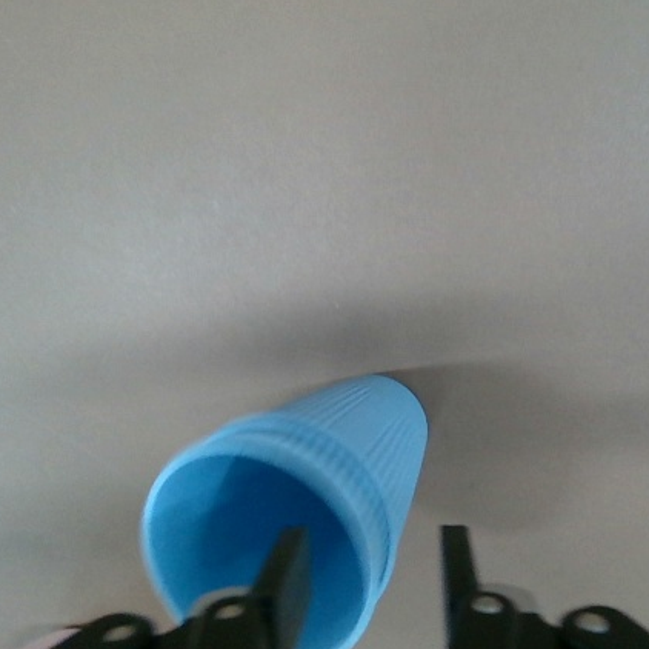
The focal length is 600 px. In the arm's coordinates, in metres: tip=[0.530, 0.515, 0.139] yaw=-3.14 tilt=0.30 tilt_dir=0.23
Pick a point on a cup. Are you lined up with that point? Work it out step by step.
Cup: pixel (326, 465)
Where the gripper would land: (372, 557)
Error right in the picture: about -0.014 m
Error up in the picture: about 0.024 m
Picture right, in the arm's axes = (cos(yaw), sin(yaw)) = (cos(-3.14), sin(-3.14)) = (-1.000, -0.002)
Picture up, in the arm's axes = (-sin(yaw), cos(yaw)) = (0.002, -1.000)
Move = error right * picture right + error up * picture up = -0.014 * (-1.000, -0.002) + 0.024 * (0.002, -1.000) = (0.014, -0.024) m
New position = tip + move = (0.530, 0.515) + (0.014, -0.024) = (0.544, 0.491) m
Distance to move = sqrt(0.014^2 + (-0.024)^2) = 0.028 m
Lined up (within 0.02 m)? 0.028 >= 0.02, so no
